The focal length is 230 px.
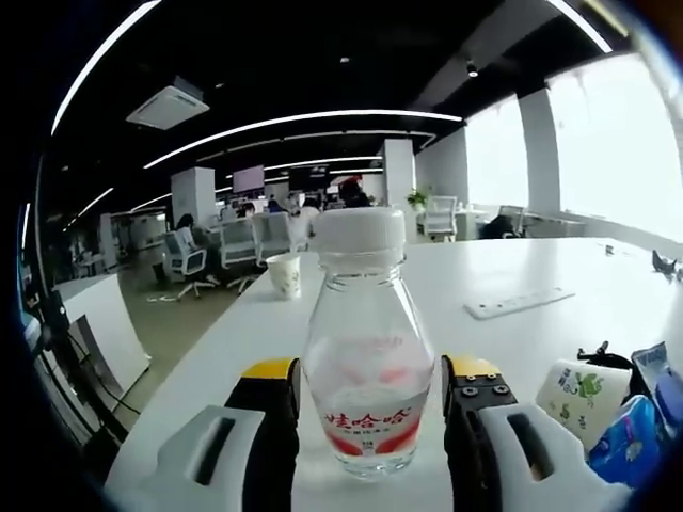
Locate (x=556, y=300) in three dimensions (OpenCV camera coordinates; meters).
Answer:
(0.382, 0.074, 0.322)

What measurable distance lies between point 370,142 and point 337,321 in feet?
19.657

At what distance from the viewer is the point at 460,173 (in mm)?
4111

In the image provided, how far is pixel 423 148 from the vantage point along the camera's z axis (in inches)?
220.83

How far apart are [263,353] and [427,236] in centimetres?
302.6

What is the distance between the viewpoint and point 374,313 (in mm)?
76

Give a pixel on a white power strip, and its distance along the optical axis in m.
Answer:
[520,302], 0.341 m

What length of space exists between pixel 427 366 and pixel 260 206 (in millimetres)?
3200

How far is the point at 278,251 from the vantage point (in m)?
2.135

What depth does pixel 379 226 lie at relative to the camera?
0.071 meters

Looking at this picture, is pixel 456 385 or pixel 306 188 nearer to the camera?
pixel 456 385

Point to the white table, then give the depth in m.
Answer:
(555, 267), 0.496 m

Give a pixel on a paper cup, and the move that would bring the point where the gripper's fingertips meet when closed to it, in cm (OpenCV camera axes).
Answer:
(284, 274), offset (-15.1, -2.8, 29.4)

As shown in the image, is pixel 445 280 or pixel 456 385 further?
pixel 445 280

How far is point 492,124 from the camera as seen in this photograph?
2.882 metres

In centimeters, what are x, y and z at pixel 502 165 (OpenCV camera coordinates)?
(224.3, -157.5, 292.6)

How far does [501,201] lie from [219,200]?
5.811 meters

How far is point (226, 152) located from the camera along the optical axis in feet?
13.928

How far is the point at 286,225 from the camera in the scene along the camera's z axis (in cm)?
202.7

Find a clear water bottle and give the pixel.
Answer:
[367, 352]

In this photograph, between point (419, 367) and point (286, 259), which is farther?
point (286, 259)
